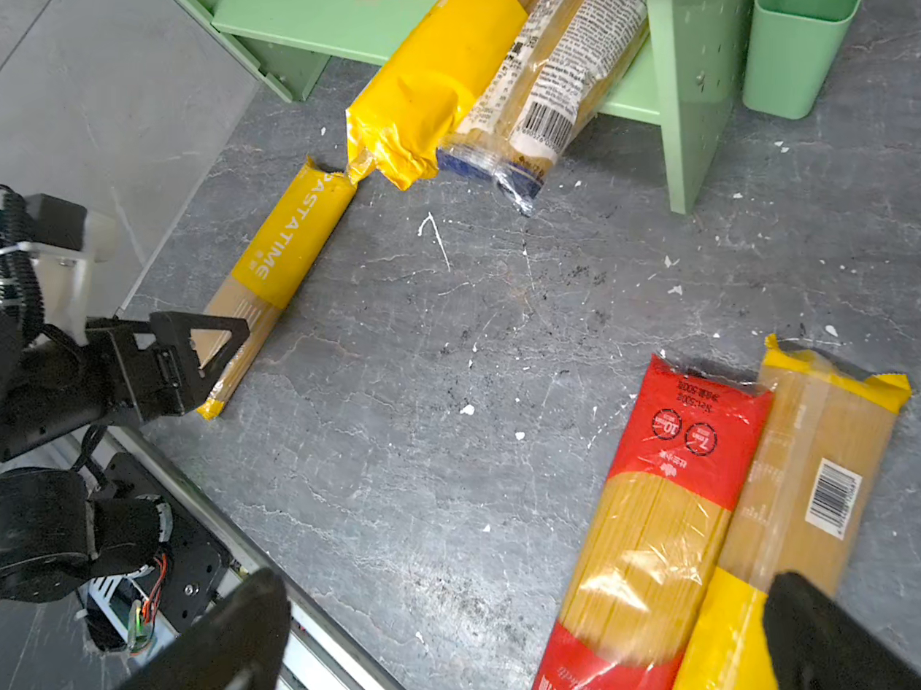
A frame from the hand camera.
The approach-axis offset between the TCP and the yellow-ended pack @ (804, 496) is 6.4 inches.
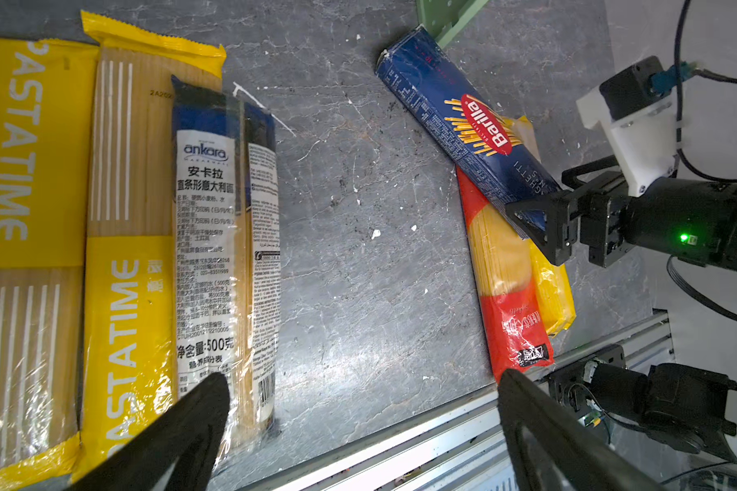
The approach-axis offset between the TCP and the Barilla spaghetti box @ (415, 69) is 11.5 inches.
